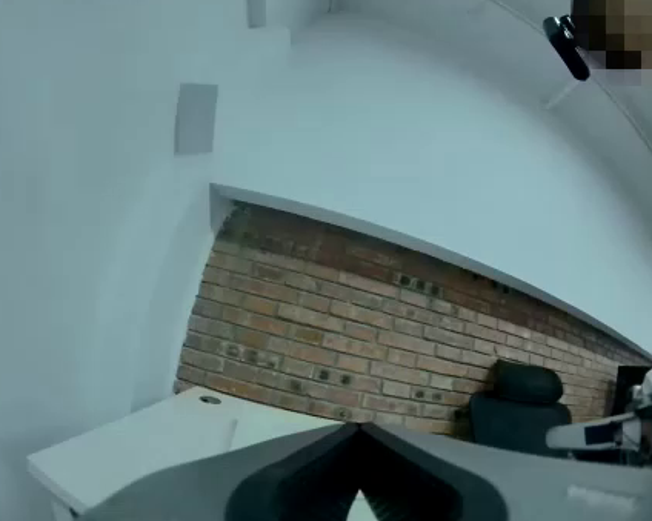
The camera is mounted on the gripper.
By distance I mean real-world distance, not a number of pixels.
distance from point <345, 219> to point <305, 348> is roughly 45.0 cm
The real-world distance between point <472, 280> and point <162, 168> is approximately 121.8 cm.
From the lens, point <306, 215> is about 81.9 cm away.
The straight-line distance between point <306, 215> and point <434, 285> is 54.7 cm.
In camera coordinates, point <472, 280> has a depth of 86.2 cm.
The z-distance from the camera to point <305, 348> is 73.8 cm.
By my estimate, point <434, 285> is 84.3 cm from the camera.
